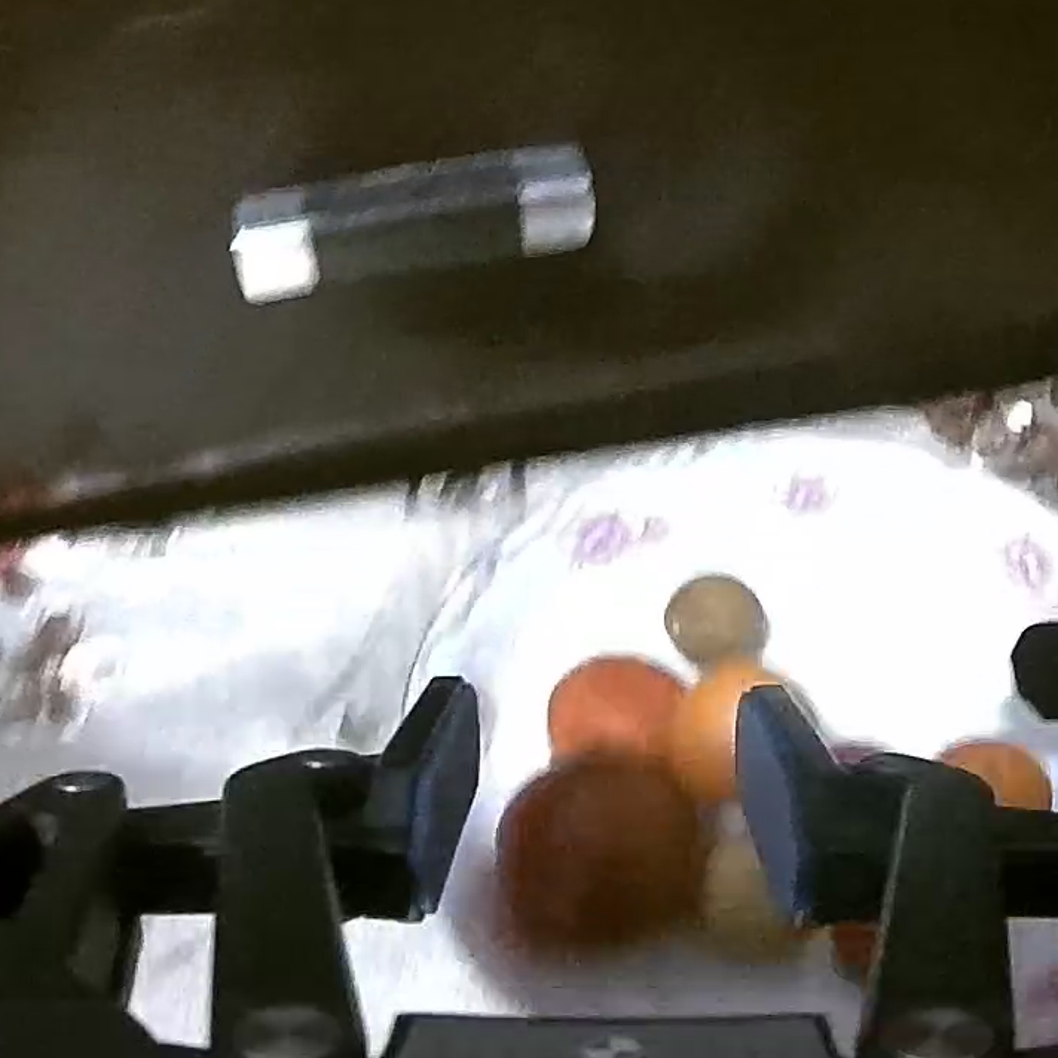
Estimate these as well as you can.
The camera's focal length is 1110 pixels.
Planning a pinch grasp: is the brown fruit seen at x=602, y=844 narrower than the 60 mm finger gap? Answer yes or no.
yes
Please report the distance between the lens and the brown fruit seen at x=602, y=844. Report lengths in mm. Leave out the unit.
197
